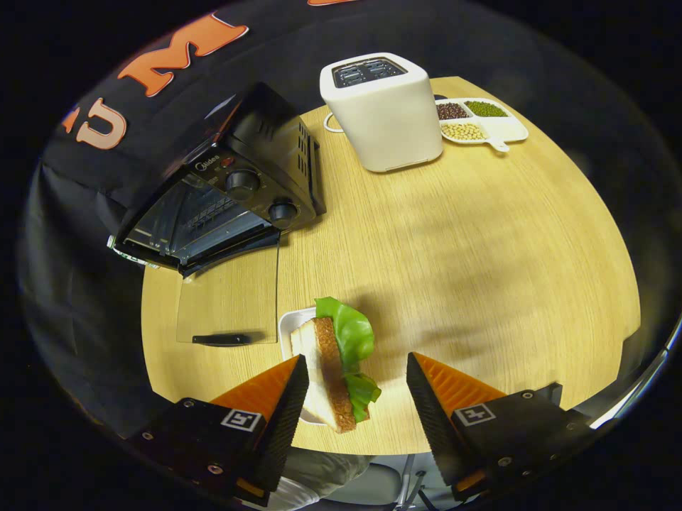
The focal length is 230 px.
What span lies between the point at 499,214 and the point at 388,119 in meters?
0.18

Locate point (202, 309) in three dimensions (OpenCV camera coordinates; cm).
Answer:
(-24.6, 10.4, 34.7)

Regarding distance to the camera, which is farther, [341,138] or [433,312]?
[341,138]

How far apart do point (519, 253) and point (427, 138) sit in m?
0.20

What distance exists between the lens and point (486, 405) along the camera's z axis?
0.192ft

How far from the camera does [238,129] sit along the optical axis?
0.19 meters

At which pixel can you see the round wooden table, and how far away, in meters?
(494, 270), 0.219 meters

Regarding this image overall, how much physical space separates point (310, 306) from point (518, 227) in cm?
28.4

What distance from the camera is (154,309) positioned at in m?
0.43

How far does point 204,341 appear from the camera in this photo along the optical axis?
0.943 feet

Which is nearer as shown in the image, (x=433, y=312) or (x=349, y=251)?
(x=433, y=312)

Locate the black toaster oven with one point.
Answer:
(245, 177)

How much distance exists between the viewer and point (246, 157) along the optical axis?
0.19m

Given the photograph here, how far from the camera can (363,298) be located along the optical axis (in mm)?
261

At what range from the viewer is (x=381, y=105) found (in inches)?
7.60

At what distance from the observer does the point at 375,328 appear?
0.24 meters

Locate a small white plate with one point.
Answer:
[289, 325]

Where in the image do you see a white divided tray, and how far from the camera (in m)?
(486, 122), 0.266 m

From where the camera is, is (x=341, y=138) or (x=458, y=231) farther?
(x=341, y=138)

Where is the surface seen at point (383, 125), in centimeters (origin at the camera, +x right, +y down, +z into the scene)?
(4.5, -17.0, 22.2)

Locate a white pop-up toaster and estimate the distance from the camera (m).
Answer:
[383, 113], 0.205 m

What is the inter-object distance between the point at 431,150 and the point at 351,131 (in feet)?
0.37
